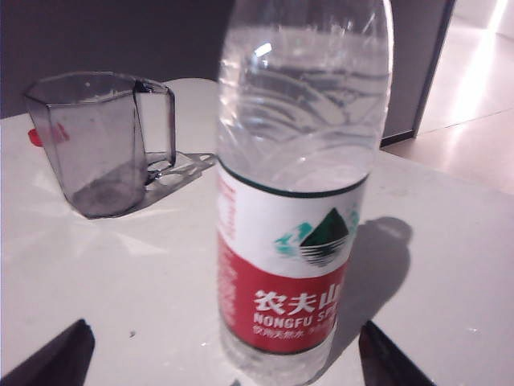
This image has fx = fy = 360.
Please check if the mug's width goes beyond 0.05 m.
A) No B) Yes
-> B) Yes
Which one is less deep in the scene, the bottle or the mug?
A) the bottle B) the mug
-> A) the bottle
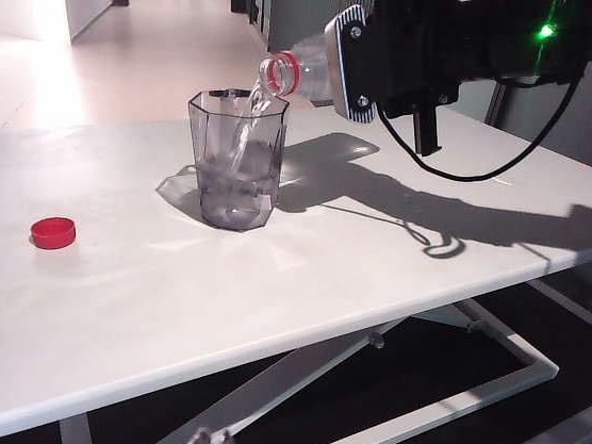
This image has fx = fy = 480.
Which one is less deep in the scene, the mug or the table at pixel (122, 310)?
A) the table B) the mug
-> A) the table
